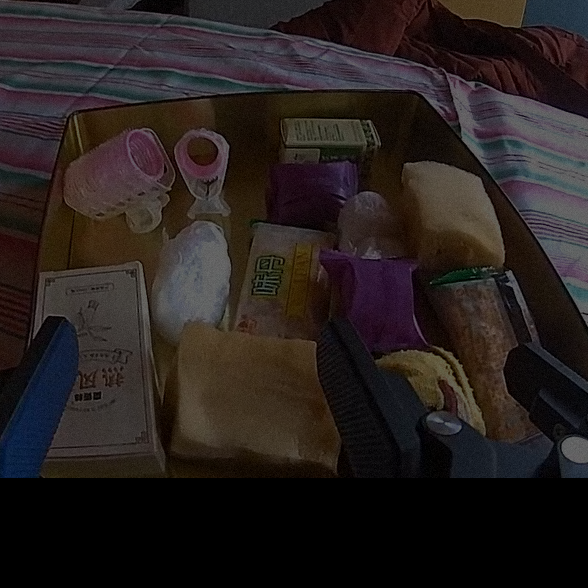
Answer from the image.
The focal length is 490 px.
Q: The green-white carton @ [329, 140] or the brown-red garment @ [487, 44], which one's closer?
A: green-white carton
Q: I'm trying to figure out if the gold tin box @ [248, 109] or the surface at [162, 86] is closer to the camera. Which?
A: gold tin box @ [248, 109]
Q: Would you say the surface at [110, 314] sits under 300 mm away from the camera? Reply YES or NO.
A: YES
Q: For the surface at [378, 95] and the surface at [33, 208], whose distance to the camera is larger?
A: surface at [378, 95]
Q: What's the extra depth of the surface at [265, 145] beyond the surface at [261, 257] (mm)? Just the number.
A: 99
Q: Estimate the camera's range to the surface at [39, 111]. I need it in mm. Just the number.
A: 398
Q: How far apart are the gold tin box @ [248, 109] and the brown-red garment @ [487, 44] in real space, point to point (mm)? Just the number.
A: 460
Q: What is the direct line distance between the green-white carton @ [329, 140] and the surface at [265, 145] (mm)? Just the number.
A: 56
